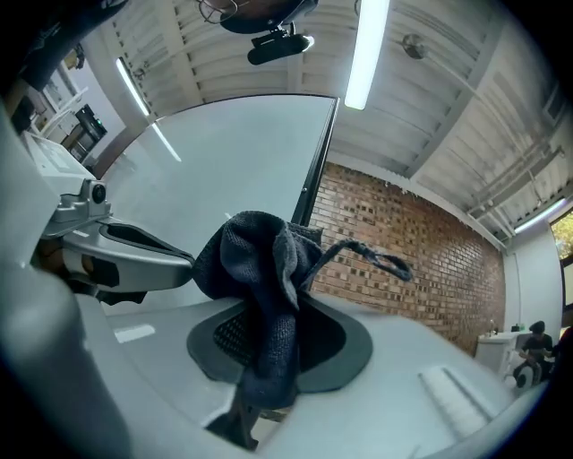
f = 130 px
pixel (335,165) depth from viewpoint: 51.6 inches
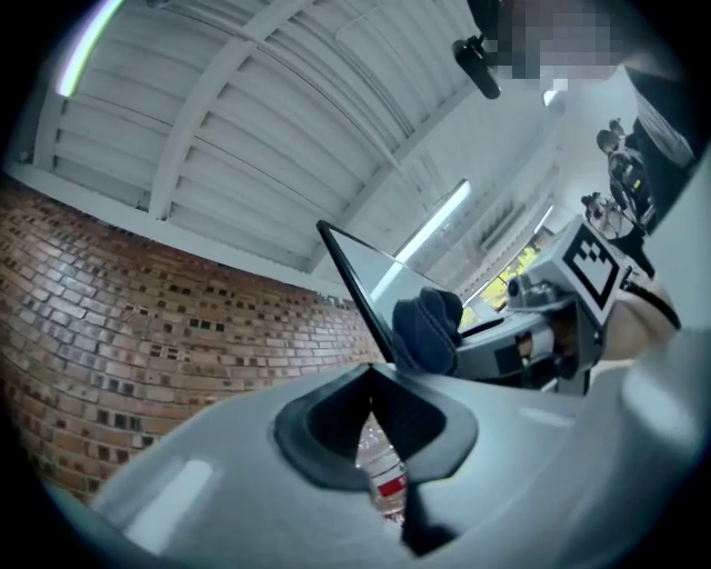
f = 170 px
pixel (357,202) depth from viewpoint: 53.3 inches
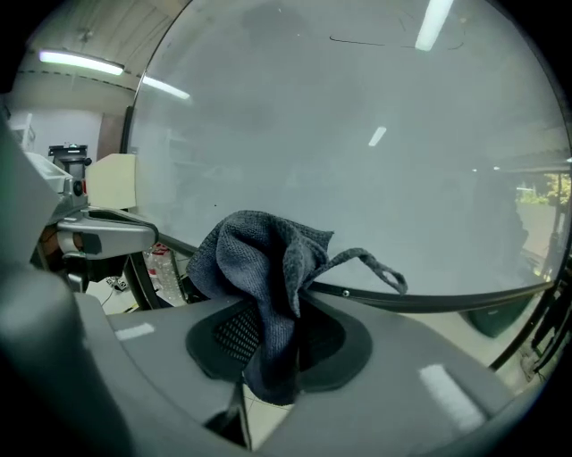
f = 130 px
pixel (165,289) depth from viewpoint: 29.6 inches
